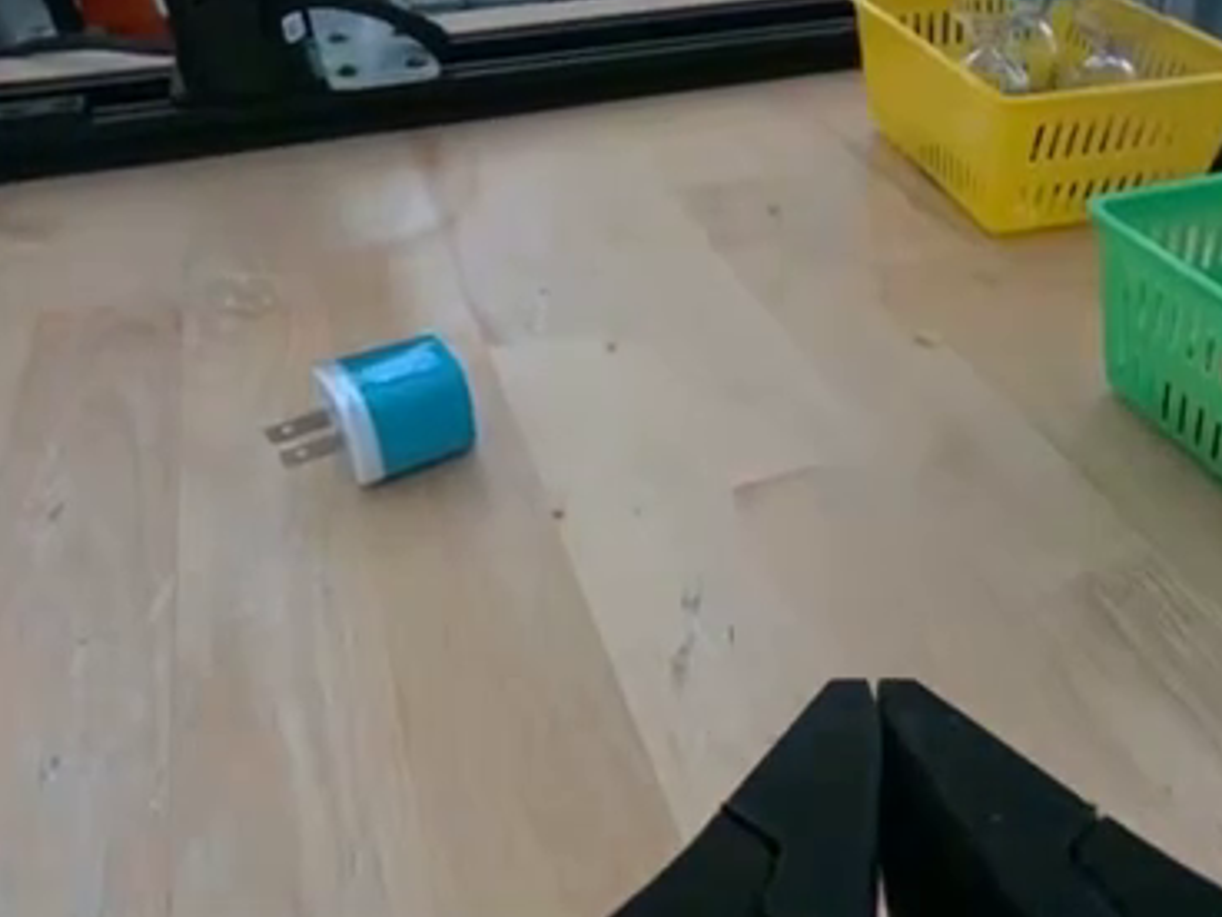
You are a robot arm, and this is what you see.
- The small blue round plug located at (380, 410) — how wide is it in reality?
- 0.036 metres.
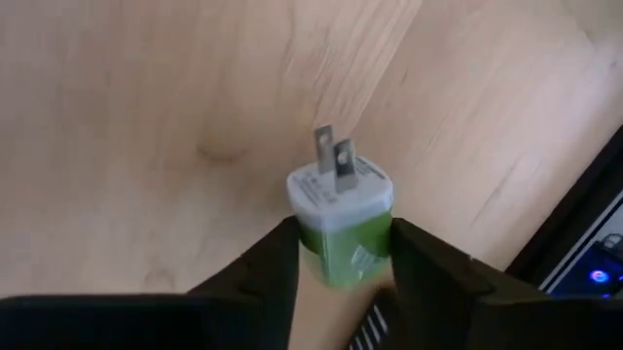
- The plug adapter located at (340, 224) — how wide is it in reality?
- 0.029 metres.
